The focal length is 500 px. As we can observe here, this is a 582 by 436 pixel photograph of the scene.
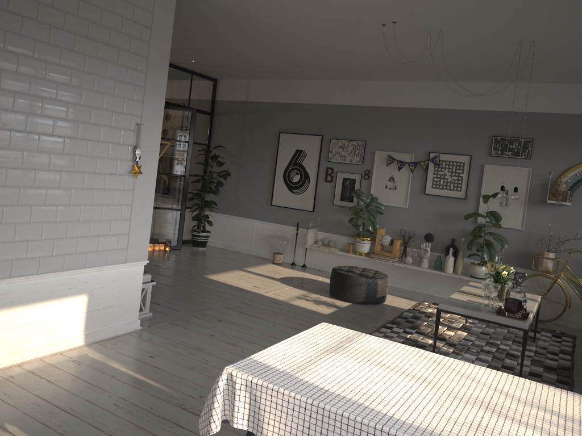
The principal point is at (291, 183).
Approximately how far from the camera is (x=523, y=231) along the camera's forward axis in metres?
6.52

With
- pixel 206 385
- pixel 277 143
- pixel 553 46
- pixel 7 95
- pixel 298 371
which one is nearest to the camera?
pixel 298 371

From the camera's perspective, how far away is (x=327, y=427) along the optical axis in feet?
5.17

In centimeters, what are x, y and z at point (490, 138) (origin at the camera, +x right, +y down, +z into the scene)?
(268, -60, 676)

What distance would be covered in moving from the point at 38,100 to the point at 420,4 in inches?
118

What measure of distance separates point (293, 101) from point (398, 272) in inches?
127

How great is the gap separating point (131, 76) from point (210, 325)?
2320 millimetres

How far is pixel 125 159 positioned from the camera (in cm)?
398

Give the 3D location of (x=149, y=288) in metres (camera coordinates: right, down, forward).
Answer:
(-1.32, 0.98, 4.69)

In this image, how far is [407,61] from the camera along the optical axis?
6.16 metres

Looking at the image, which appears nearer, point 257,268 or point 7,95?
point 7,95

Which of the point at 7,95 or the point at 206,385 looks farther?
the point at 206,385

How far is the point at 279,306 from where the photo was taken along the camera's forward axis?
5565mm

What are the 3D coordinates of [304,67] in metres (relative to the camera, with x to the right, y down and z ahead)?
(0.20, -1.67, 7.19)

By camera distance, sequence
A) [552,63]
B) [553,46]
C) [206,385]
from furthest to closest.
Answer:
[552,63]
[553,46]
[206,385]

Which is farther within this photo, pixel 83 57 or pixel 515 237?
pixel 515 237

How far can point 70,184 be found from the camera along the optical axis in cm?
358

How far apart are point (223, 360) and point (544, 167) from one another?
481cm

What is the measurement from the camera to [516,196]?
473 cm

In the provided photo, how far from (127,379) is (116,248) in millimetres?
1070

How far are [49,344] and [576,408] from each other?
3302mm

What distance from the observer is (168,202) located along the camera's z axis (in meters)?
8.09

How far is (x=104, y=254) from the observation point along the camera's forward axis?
12.8 feet
